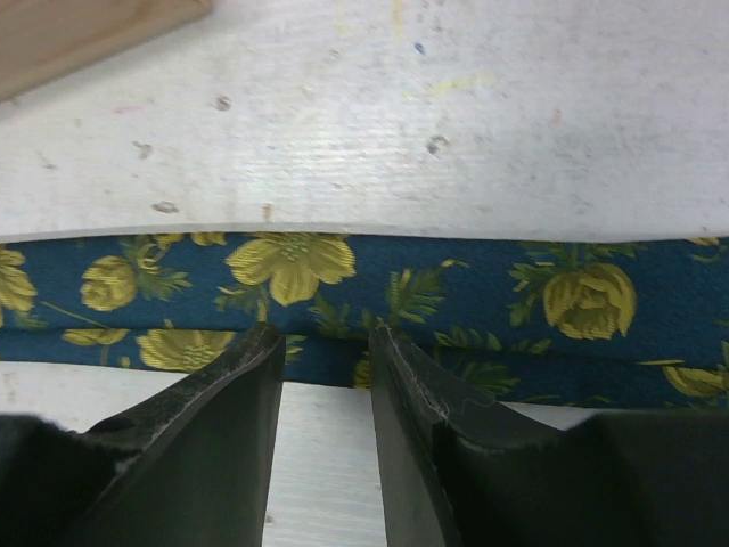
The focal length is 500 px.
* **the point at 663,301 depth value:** 14 cm.
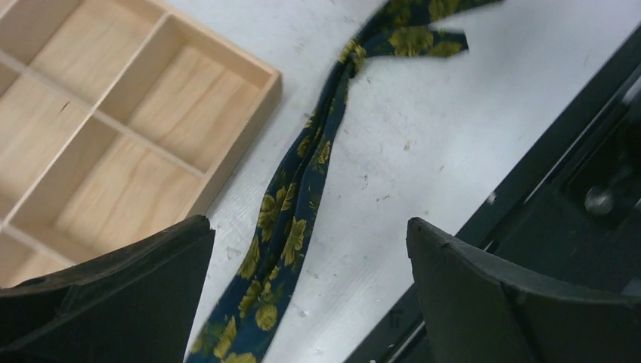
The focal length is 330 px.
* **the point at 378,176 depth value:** 33 cm.
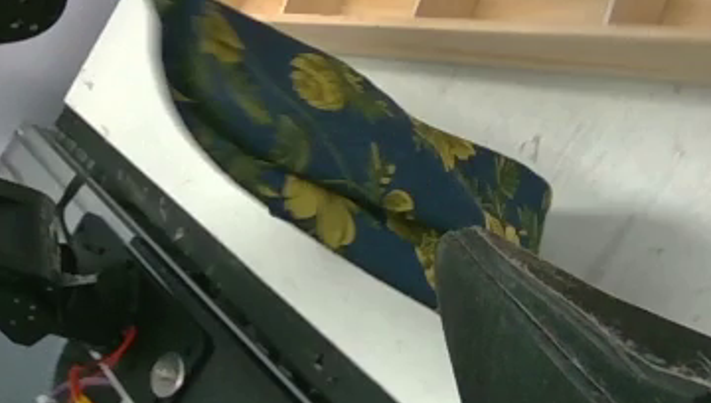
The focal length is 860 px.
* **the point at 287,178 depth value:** 24 cm.
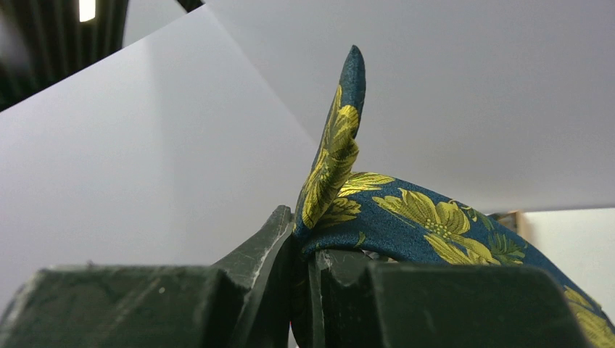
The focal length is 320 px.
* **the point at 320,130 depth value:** 104 cm.
